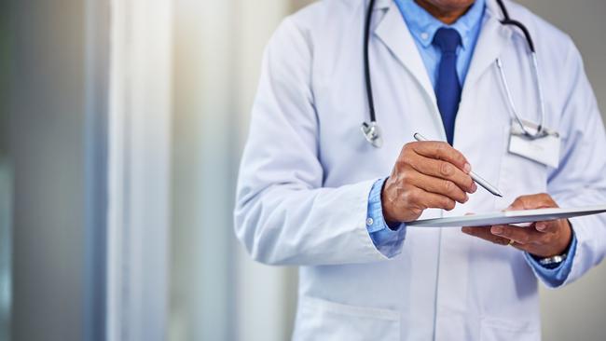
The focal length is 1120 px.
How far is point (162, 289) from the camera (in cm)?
205.9
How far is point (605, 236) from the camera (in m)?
1.764
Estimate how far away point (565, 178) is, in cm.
183.0
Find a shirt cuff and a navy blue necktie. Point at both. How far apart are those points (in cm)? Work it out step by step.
Shirt cuff: at (380, 226), depth ~ 154.7 cm
Navy blue necktie: at (447, 78), depth ~ 176.1 cm
Offset across the image ~ 25.4 cm
Depth offset = 176.1 - 154.7 = 21.4 cm
Distance = sqrt(offset across the image**2 + depth offset**2) = sqrt(25.4**2 + 21.4**2) = 33.2 cm
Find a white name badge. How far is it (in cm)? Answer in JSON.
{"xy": [535, 145], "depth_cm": 174.4}
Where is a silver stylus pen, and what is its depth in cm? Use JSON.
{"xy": [471, 174], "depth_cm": 148.7}
